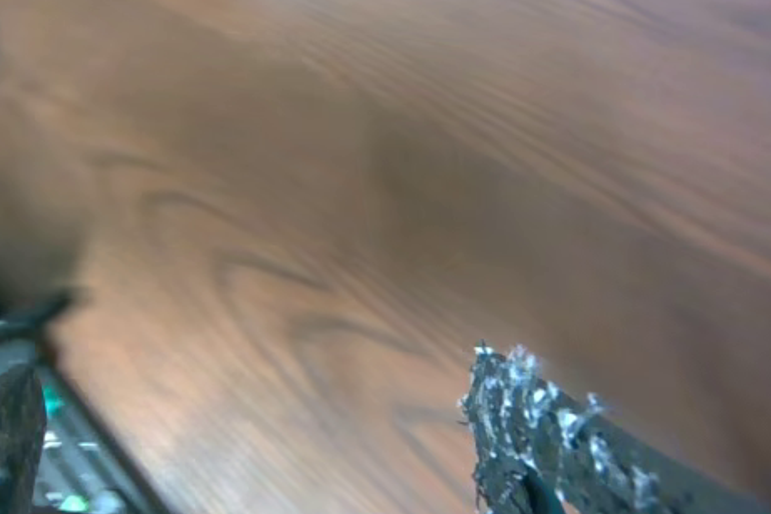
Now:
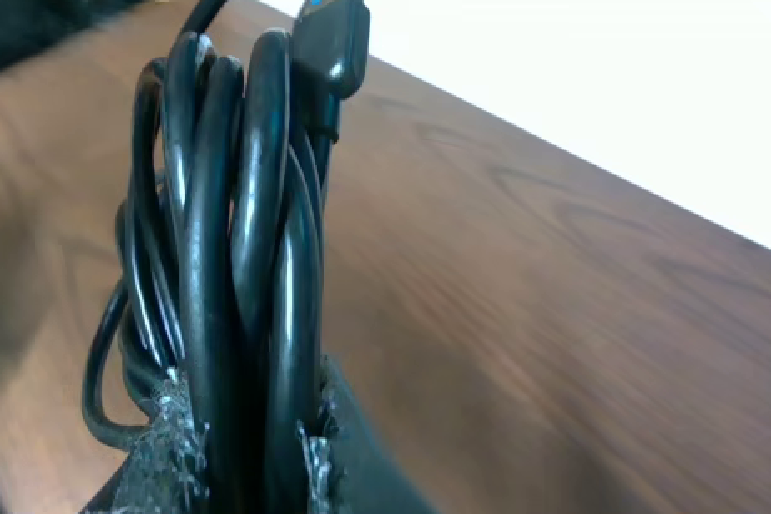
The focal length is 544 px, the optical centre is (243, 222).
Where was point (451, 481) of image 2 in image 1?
[532, 295]
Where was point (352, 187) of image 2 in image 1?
[371, 26]
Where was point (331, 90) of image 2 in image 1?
moved
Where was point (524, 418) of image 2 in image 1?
[602, 217]
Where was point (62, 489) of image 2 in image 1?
[145, 383]
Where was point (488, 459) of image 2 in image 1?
[568, 266]
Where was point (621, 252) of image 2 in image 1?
[692, 17]
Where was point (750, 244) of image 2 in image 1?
out of view
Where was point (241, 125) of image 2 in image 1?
moved
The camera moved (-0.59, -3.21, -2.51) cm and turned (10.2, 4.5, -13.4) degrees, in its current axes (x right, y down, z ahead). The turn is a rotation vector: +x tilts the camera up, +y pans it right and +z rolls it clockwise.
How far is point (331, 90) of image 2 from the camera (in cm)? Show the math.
In image 1: it moved, so can't triangulate
Depth ~ 10.6 cm
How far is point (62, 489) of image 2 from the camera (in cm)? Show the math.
In image 1: (145, 383)
Lens distortion: small
Without the rotation = (145, 383) rotated by (-10.2, -4.5, 13.4) degrees = (42, 463)
Shift in y = 463 - 489 = -26 px
Pixels from centre = 463 - 222 = 241 px
Depth = (focal length * move down - pixels from centre * move ahead) / shift = (544 * (-3.21) - 241 * (-2.51)) / (-26) = (-1746.24 - (-604.91)) / (-26) = -1141.33 / (-26) = 43.9 cm
